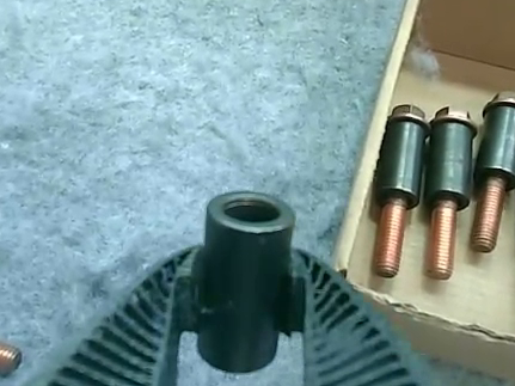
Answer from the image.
Based on the photo, the length of the short black metal sleeve near (240, 269) is estimated at 1.6 inches.
Measured across, the short black metal sleeve near (240, 269) comes to 0.8 inches.
Of the cardboard box and the short black metal sleeve near (240, 269), the one farther from the camera is the cardboard box.
